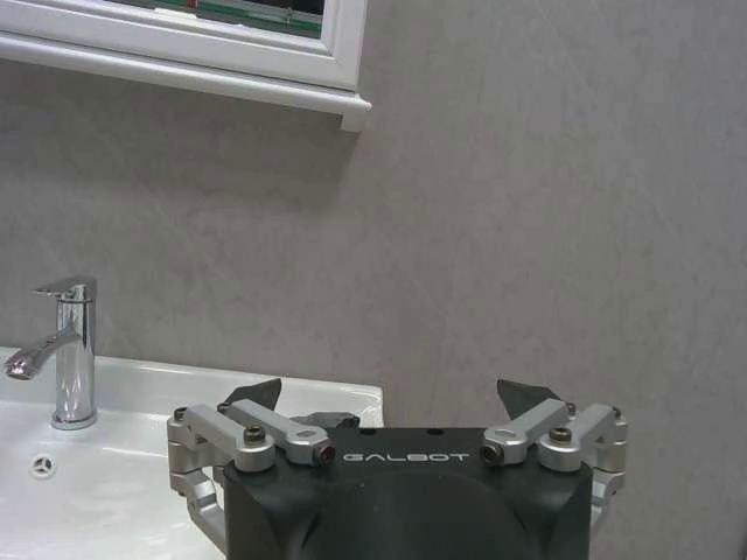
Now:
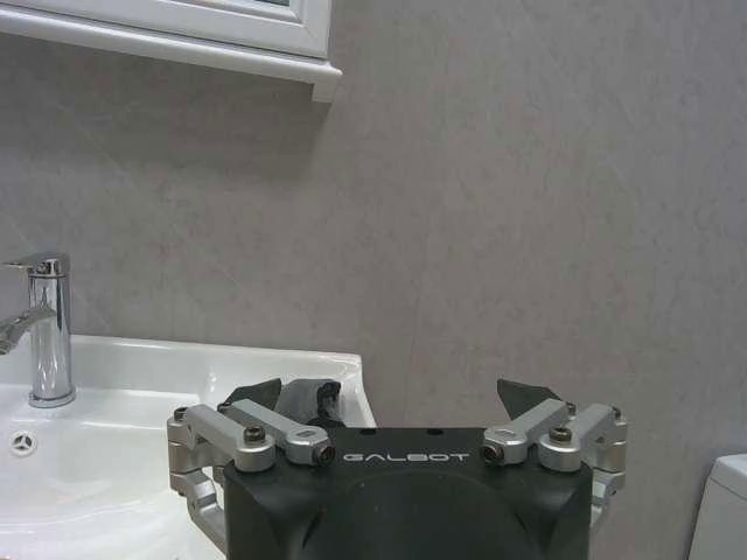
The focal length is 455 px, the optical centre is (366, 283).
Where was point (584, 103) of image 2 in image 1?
[622, 134]
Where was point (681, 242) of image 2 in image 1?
[725, 280]
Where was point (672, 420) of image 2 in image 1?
[714, 469]
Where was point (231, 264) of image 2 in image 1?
[255, 291]
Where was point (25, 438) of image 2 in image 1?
[45, 460]
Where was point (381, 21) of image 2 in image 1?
[413, 51]
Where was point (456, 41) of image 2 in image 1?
[490, 71]
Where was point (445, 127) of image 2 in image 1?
[476, 158]
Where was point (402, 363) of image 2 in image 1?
[424, 397]
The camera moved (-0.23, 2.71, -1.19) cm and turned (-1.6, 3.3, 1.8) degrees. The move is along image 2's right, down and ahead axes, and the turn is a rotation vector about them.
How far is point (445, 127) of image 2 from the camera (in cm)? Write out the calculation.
Match in image 1: (476, 158)
Lens distortion: small
Corrected for the turn = (476, 158) rotated by (1.6, -3.3, -1.8) degrees = (445, 143)
Disparity in y = 143 − 127 = 16 px
Pixels from centre = 143 − 283 = -140 px
Depth = (focal length × move down − pixels from centre × move ahead) ÷ disparity = (455 × 2.71 − (-140) × (-1.19)) ÷ 16 = (1233.05 − 166.6) ÷ 16 = 1066.45 ÷ 16 = 66.7 cm
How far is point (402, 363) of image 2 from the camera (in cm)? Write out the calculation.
Match in image 1: (424, 397)
Lens distortion: small
Corrected for the turn = (424, 397) rotated by (1.6, -3.3, -1.8) degrees = (401, 382)
Disparity in y = 382 − 363 = 19 px
Pixels from centre = 382 − 283 = 99 px
Depth = (focal length × move down − pixels from centre × move ahead) ÷ disparity = (455 × 2.71 − 99 × (-1.19)) ÷ 19 = (1233.05 − (-117.81)) ÷ 19 = 1350.86 ÷ 19 = 71.1 cm
